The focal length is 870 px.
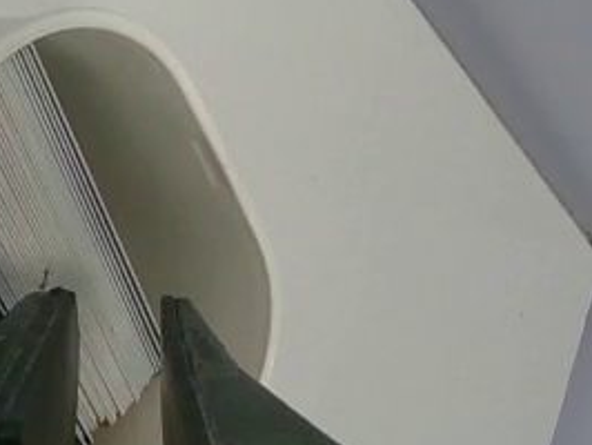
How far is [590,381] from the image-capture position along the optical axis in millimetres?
710

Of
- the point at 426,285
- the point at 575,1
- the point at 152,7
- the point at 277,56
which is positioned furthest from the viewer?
the point at 426,285

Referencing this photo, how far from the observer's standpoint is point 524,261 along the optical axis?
1.813ft

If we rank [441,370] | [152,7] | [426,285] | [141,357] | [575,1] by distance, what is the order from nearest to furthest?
[141,357] < [152,7] < [575,1] < [426,285] < [441,370]

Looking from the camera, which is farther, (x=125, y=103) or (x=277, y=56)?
(x=277, y=56)

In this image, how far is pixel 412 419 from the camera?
18.02 inches

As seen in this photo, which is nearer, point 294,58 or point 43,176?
point 43,176

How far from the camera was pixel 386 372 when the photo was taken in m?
0.424

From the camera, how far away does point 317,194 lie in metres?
0.345

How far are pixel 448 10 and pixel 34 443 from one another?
34.8 cm

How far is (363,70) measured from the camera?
0.359 meters

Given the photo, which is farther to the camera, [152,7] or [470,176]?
[470,176]

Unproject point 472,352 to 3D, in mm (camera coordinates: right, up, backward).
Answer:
(96, -72, -509)

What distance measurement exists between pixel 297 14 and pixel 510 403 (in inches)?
13.79

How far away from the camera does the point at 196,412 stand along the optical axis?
0.298 feet

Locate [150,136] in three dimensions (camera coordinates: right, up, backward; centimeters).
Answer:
(-2.8, 1.6, -16.3)

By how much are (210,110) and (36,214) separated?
13.7cm

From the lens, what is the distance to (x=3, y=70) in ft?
0.452

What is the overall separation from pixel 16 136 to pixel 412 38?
271 millimetres

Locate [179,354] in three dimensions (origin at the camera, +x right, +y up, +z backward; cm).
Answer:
(-1.5, -1.7, -10.9)

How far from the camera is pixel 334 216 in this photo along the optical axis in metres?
0.360

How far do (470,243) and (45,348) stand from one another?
0.388 meters

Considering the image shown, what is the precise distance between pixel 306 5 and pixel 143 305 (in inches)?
6.71
